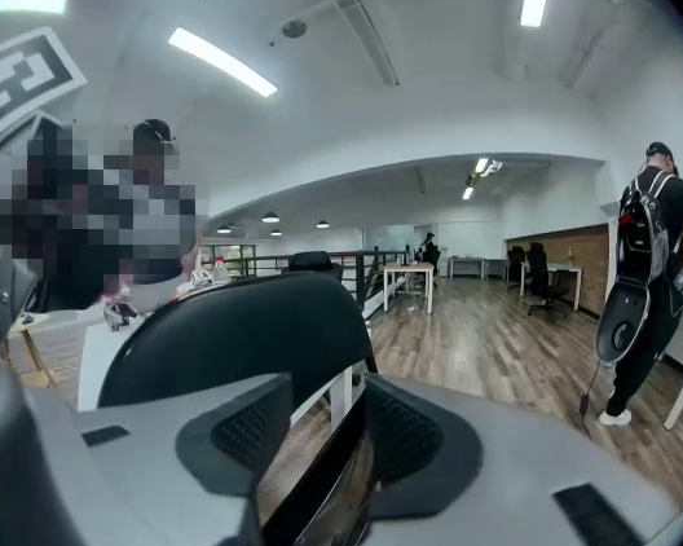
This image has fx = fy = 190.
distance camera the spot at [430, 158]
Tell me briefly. Depth: 2.26 m.
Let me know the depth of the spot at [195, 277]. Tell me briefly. About 0.75 m from the camera.
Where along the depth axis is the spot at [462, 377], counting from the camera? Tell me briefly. Its depth is about 1.35 m.
